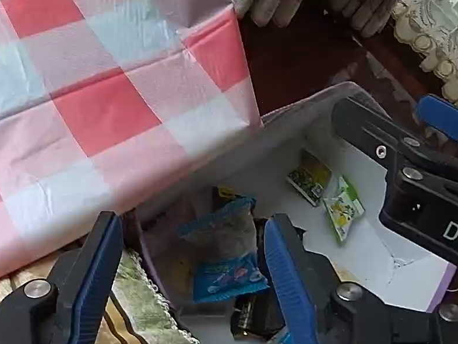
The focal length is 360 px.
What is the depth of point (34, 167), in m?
0.193
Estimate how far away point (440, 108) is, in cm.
17.7
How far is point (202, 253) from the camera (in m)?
0.306
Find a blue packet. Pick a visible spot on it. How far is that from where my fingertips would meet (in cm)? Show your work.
Where the fingertips would meet: at (190, 222), depth ≈ 13.1 cm
Blue packet: at (218, 245), depth ≈ 30.2 cm
Forward = object depth − fingertip depth = 30.2 − 13.1 = 17.1 cm
Right of the fingertips ≈ 2.4 cm
Down from the fingertips ≈ 6.7 cm
Straight-line distance = √(forward² + right² + down²) = √(17.1² + 2.4² + 6.7²) = 18.5 cm
